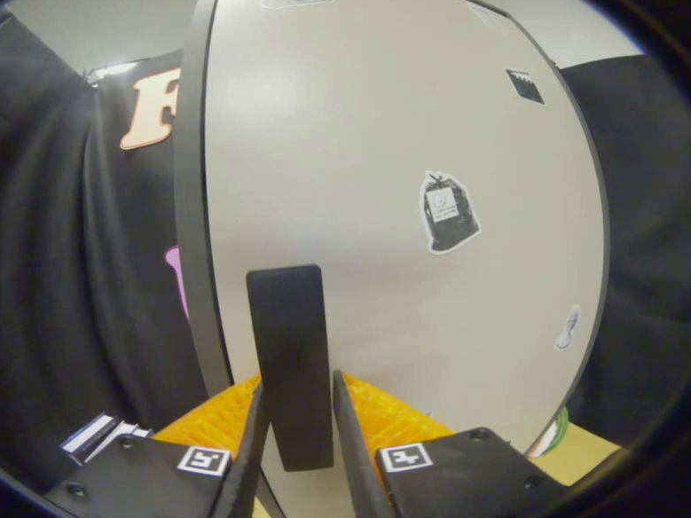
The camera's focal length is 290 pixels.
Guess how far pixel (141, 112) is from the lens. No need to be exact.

It's roughly 0.58m from the lens.

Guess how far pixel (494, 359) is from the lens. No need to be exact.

It's roughly 0.17m from the lens.

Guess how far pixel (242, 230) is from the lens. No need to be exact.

It's roughly 0.14m from the lens.

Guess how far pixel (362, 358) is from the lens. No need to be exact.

It's roughly 0.15m from the lens.

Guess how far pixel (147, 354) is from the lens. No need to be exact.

It's roughly 0.57m from the lens.

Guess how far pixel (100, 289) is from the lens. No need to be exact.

It's roughly 0.54m from the lens.

